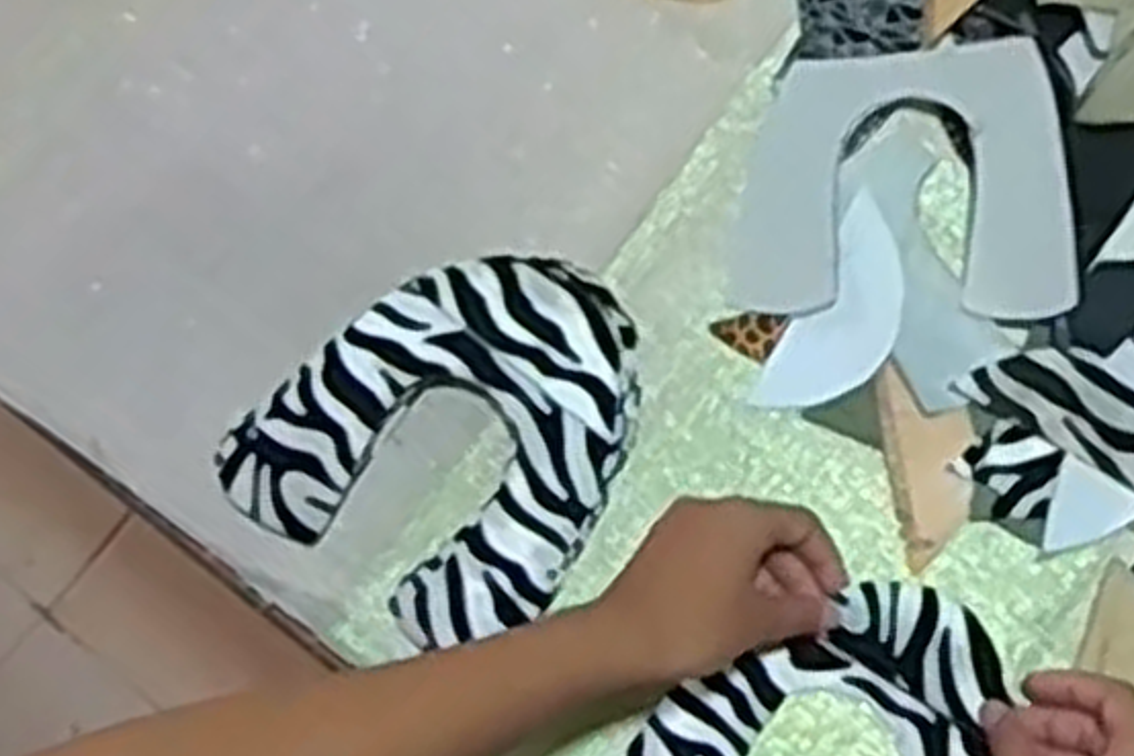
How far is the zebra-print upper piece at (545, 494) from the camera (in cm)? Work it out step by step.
Edges: (621, 303), (390, 611)
Actual size ≈ 17.1 cm
Apparent size = sqrt((621 - 390)^2 + (611 - 303)^2) = 385 px
Focal length ≈ 1550 px
Distance = focal length * actual size / apparent size = 1550 * 17.1 / 385 = 68.8 cm
